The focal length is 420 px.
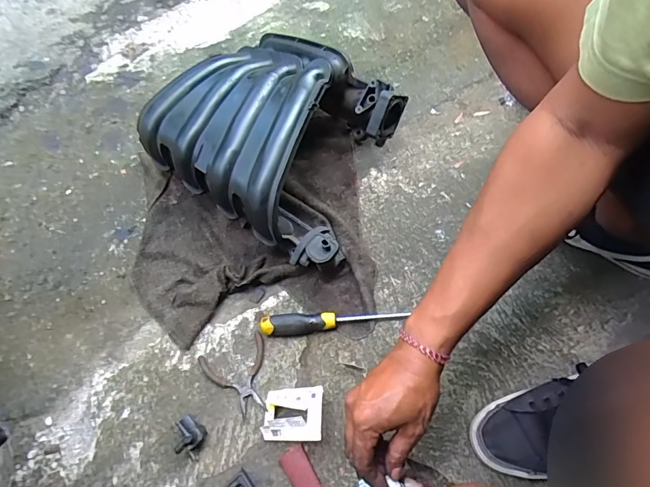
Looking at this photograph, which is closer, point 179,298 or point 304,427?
point 304,427

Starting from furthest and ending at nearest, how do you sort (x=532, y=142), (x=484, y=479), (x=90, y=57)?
(x=90, y=57)
(x=484, y=479)
(x=532, y=142)

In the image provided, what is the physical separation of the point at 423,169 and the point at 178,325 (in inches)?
19.80

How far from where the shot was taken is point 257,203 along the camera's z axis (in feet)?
1.928

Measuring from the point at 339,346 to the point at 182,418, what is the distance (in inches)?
9.70

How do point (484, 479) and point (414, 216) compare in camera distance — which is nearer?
point (484, 479)

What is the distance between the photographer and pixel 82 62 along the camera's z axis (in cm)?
94.0

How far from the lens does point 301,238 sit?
654 mm

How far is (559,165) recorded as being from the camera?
34.3 cm

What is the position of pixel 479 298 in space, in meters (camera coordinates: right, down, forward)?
(0.139, 0.050, 0.380)

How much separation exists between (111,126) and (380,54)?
0.584m

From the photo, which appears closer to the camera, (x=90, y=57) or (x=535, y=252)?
(x=535, y=252)

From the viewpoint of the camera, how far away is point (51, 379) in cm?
64.0

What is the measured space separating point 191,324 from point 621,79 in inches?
23.54

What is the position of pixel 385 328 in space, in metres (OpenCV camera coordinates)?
(0.090, 0.127, 0.626)

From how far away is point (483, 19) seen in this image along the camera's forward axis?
17.19 inches

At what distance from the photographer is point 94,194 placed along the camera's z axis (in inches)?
31.16

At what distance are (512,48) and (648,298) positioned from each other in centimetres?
38.9

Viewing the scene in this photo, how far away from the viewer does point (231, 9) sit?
973 millimetres

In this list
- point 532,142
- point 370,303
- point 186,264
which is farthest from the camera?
point 186,264

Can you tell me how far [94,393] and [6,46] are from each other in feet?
2.711

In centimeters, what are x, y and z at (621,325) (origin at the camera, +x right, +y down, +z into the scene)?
(38.7, 10.7, 55.1)

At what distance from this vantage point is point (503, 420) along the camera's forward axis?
50.9cm
